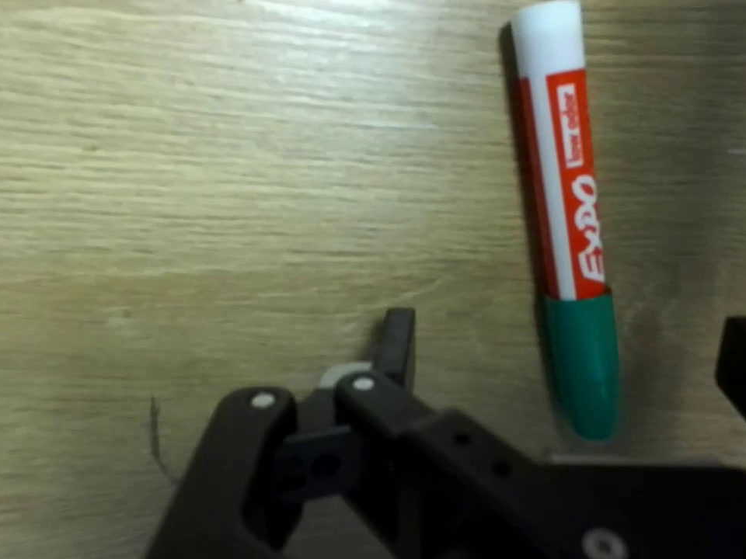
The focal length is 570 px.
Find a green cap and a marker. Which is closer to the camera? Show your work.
Green cap: pixel (580, 327), depth: about 17.3 cm
Marker: pixel (546, 24), depth: about 14.8 cm
Comparison: 14.8 < 17.3
Closer: marker
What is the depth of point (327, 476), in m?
0.116
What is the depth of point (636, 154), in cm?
18.0
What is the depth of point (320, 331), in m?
0.166
